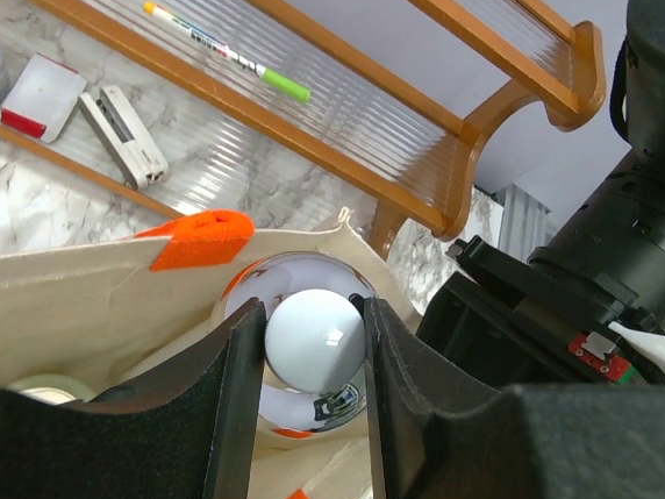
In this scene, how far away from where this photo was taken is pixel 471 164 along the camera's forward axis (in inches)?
17.18

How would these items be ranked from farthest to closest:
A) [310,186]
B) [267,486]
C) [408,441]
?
1. [310,186]
2. [267,486]
3. [408,441]

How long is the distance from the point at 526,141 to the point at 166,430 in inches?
27.83

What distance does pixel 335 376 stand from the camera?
125mm

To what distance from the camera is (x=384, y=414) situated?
90 mm

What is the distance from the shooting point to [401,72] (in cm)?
63.2

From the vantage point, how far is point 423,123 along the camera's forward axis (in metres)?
0.50

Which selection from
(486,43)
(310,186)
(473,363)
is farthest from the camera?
(310,186)

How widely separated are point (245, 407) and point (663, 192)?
0.17 metres

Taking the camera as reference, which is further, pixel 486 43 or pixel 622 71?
pixel 486 43

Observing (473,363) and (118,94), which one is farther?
(118,94)

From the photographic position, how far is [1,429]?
3.4cm

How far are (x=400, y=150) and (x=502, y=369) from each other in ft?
1.16

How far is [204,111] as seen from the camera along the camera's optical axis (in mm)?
527

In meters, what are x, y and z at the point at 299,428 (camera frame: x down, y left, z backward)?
(0.064, 0.012, -0.161)

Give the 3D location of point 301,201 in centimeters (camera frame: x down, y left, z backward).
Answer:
(-5.7, 3.7, -54.5)

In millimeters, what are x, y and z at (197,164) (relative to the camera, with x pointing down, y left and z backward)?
(-93, 148, -500)

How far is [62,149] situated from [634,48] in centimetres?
46.3

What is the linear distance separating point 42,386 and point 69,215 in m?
0.22

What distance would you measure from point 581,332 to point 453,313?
0.07 m

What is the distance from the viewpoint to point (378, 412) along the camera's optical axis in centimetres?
10.0

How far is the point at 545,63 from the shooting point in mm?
339

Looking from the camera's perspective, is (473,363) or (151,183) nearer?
(473,363)
